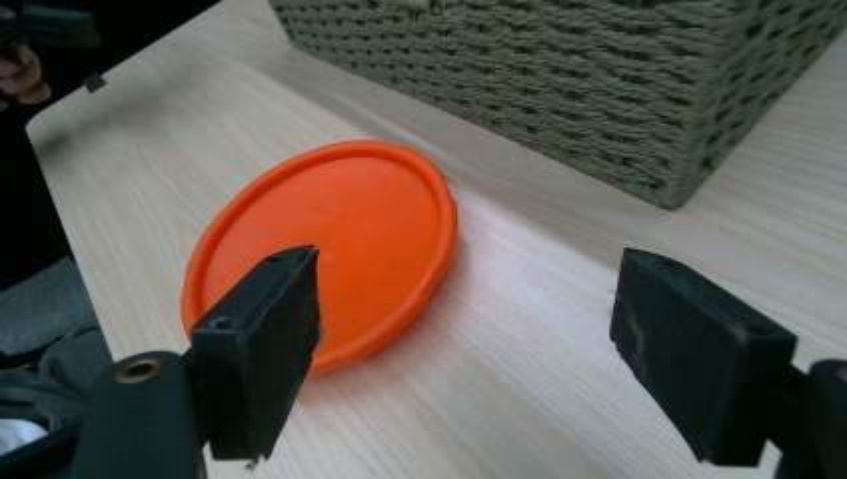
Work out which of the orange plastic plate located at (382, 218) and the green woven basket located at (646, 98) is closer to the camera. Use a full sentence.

The nearer to the camera, of the orange plastic plate located at (382, 218) and the green woven basket located at (646, 98), is the green woven basket.

